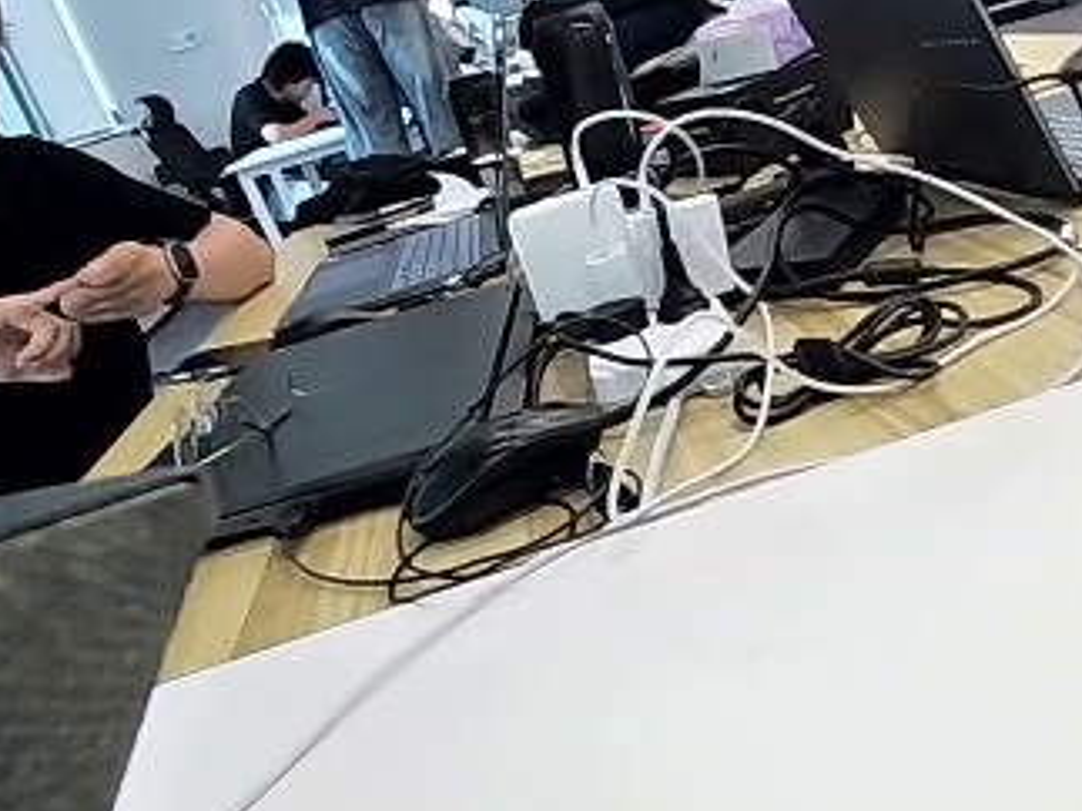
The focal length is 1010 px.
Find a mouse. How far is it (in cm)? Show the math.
Pixel: (520, 457)
Endpoints: (407, 506), (603, 418)
Size in pixels = √((603 − 407)² + (506 − 418)²) = 215 px
Physical size ≈ 10.6 cm
Depth = focal length × physical size / size in pixels = 1010 × 10.6 / 215 = 49.8 cm
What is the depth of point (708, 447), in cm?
51.4
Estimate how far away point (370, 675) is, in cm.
39.6
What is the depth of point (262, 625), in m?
0.48
